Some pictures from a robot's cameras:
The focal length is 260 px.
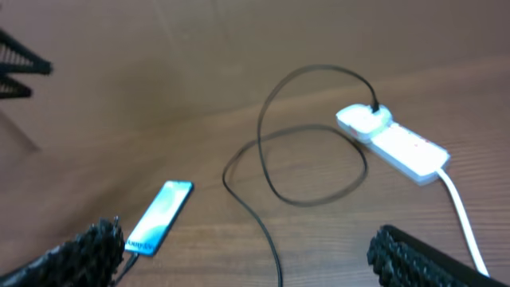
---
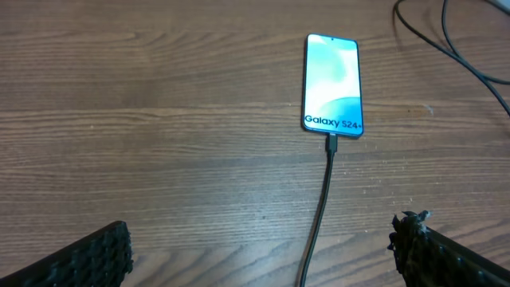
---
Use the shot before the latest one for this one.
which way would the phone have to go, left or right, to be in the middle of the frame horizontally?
Right
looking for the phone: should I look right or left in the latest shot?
Right
